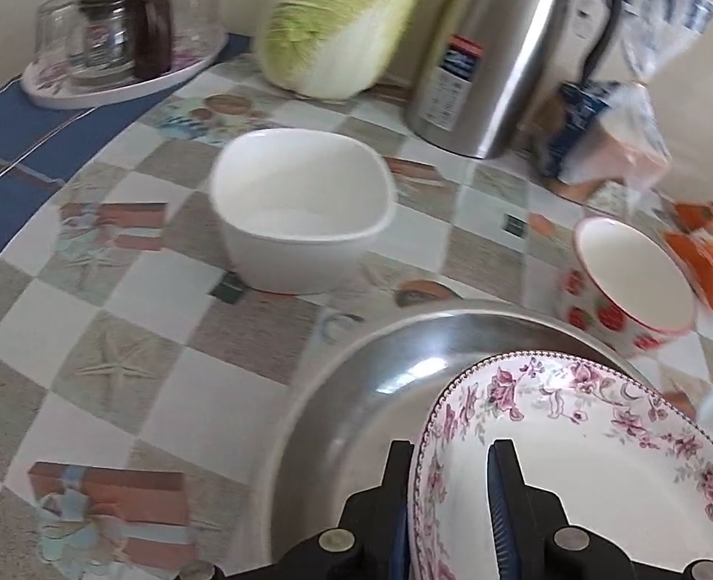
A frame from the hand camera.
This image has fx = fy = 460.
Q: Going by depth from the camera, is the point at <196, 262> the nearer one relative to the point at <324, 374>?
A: No.
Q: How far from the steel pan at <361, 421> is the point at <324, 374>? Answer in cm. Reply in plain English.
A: It's about 3.2cm.
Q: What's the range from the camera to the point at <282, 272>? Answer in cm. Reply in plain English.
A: Approximately 26.5cm.
